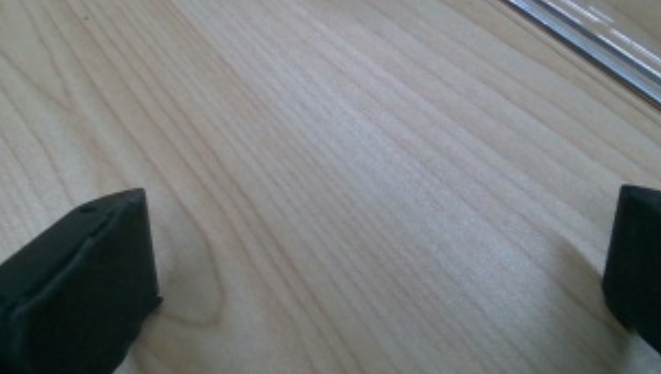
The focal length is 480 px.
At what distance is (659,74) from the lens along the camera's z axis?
4.70 inches

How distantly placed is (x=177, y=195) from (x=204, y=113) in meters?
0.022

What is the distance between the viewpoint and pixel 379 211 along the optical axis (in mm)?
105

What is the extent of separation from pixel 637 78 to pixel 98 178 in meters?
0.133

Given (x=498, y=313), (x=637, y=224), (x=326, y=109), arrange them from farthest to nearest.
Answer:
(x=326, y=109)
(x=498, y=313)
(x=637, y=224)

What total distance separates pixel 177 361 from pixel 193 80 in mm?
66

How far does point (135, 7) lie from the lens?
0.430ft

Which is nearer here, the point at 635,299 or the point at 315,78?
the point at 635,299

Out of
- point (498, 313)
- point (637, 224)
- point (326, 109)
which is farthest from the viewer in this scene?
point (326, 109)

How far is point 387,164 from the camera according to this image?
0.110m

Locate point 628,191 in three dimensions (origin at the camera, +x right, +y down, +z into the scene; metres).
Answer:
(0.049, 0.001, 0.078)

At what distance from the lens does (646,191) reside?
7.8 centimetres

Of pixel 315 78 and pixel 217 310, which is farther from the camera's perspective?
pixel 315 78

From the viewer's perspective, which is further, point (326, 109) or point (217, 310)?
point (326, 109)

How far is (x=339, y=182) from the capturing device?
0.354ft

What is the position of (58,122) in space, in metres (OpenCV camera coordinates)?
(-0.065, -0.015, 0.115)

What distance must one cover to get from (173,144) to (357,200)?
0.147 ft

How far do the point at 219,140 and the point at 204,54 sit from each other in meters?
0.027

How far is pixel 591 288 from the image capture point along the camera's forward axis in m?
0.097

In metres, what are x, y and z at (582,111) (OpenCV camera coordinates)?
(0.061, -0.018, 0.115)

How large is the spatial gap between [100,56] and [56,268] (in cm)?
8.2

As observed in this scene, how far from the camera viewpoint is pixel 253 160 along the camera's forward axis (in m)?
0.110

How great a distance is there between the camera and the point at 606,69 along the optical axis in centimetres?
12.0
